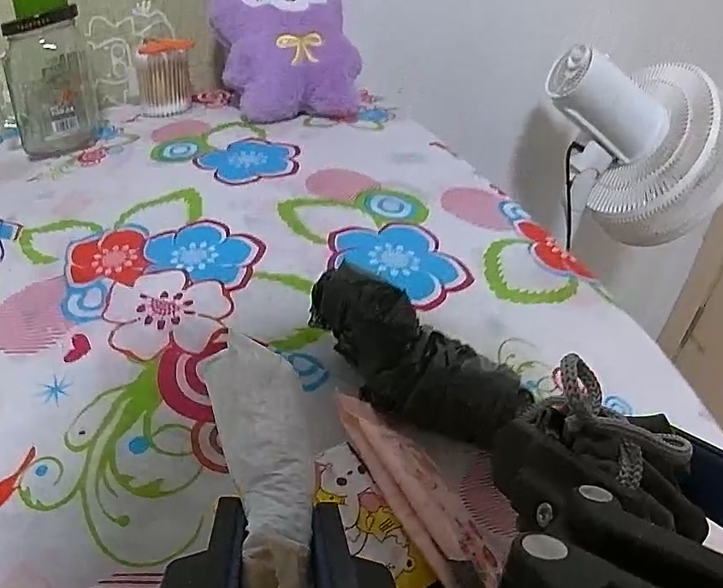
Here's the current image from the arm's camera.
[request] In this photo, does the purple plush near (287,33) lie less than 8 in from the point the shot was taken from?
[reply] Nope.
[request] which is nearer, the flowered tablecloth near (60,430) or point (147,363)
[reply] flowered tablecloth near (60,430)
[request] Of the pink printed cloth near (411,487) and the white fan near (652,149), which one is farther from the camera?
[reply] white fan
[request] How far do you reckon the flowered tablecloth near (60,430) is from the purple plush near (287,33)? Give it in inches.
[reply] 16.2
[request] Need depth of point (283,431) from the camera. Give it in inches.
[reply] 4.4
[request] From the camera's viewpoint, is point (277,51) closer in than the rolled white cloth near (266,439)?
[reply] Nope.
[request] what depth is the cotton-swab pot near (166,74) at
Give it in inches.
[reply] 18.7
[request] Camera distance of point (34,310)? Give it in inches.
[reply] 9.6
